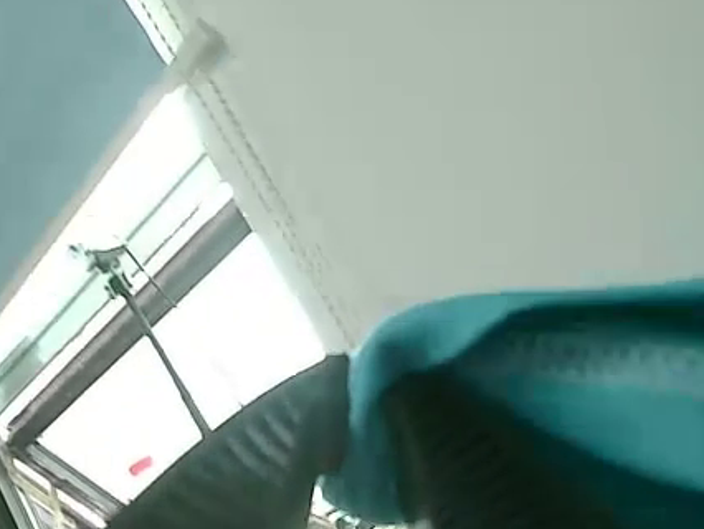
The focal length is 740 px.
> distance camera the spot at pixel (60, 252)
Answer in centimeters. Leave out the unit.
107.0
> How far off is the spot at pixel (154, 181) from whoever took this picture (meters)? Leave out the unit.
1.439
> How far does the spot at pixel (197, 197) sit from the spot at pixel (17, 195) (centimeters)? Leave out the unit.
41.3
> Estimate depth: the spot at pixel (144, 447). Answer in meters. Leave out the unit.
1.545
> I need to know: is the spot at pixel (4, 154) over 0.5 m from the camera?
Yes.
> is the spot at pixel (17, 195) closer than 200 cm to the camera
Yes.
